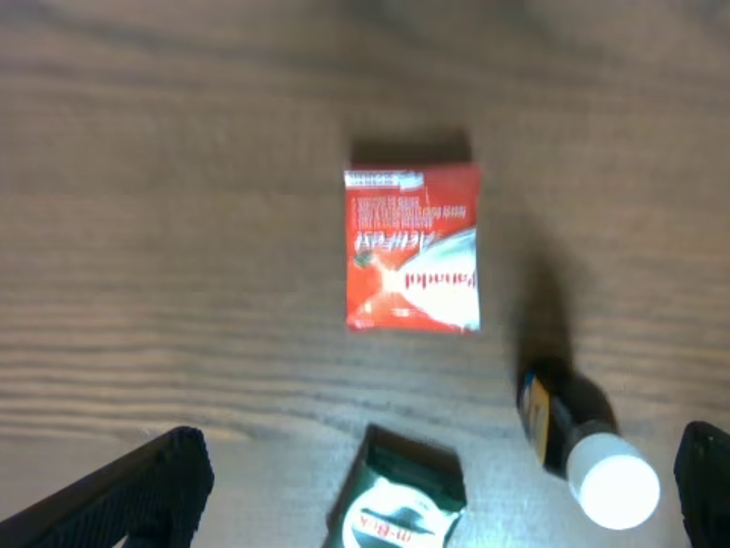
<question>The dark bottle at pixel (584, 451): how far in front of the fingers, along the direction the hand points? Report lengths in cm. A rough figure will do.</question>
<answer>About 7 centimetres, forward only.</answer>
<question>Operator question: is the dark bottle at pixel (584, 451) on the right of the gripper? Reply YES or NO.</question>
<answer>YES.</answer>
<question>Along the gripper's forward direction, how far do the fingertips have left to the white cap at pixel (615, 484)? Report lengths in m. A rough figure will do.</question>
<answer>0.06 metres in the pointing direction.</answer>
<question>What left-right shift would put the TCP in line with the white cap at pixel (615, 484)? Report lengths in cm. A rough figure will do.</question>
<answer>Roughly 7 centimetres to the right for the white cap at pixel (615, 484).</answer>
